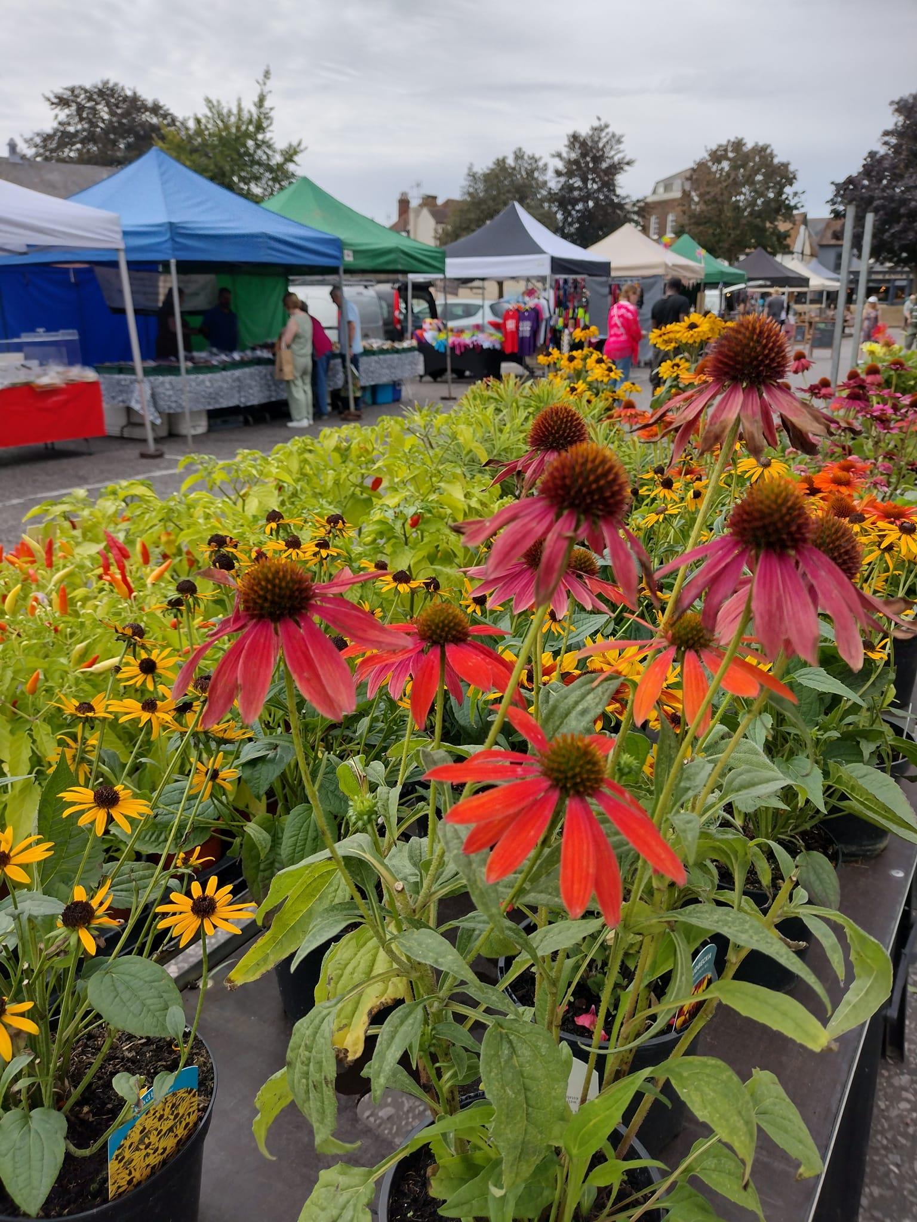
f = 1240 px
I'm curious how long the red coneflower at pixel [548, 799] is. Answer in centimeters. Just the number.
11.3

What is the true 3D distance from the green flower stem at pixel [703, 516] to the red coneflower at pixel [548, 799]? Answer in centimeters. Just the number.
14.7

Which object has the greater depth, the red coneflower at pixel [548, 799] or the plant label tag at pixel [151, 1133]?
plant label tag

